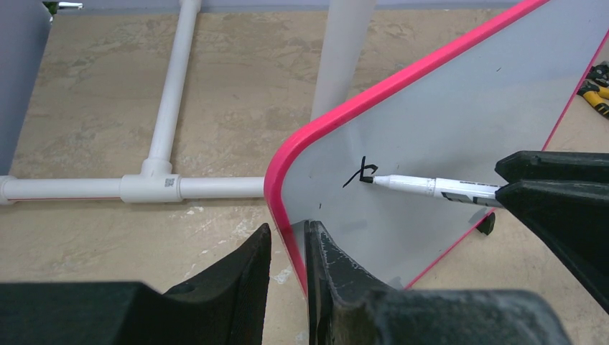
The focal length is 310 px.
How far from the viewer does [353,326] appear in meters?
0.046

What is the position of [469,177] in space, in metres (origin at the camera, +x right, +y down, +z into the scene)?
(0.125, 0.001, 0.239)

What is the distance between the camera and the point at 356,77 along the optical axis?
1.638 feet

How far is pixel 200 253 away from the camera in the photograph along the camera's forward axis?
35.8cm

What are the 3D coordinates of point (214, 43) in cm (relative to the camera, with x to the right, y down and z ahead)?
(-15.5, -21.6, 50.2)

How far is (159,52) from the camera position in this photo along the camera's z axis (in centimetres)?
48.3

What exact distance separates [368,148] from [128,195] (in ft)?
1.054

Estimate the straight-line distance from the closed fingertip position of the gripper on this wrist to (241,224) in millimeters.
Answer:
243

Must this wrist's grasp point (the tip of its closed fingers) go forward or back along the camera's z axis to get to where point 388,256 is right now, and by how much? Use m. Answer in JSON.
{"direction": "forward", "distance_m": 0.097}

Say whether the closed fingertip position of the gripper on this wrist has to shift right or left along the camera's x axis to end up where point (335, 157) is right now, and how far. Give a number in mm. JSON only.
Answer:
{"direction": "right", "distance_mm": 20}

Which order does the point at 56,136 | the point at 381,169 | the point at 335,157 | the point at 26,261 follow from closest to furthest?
the point at 335,157, the point at 381,169, the point at 26,261, the point at 56,136

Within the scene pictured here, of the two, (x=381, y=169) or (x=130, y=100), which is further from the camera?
(x=130, y=100)

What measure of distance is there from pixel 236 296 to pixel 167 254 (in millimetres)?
327

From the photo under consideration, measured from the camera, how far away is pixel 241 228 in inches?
14.77

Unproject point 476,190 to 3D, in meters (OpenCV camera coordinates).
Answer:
(0.076, 0.007, 0.140)

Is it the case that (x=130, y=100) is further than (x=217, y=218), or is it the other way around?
(x=130, y=100)

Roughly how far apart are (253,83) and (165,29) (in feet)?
0.603

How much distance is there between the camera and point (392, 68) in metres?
0.515

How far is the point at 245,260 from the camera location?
0.316ft

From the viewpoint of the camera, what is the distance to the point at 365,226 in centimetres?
19.1

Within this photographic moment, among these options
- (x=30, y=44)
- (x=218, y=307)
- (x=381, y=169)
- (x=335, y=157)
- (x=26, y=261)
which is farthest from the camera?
(x=30, y=44)

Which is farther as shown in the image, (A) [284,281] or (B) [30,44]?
(B) [30,44]

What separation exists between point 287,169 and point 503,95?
162 mm

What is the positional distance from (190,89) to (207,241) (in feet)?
0.765

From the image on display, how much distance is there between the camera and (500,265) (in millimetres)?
386

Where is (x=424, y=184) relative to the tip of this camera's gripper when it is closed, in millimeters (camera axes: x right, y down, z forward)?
(66, -20, 8)

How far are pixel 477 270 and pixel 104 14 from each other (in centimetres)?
68.5
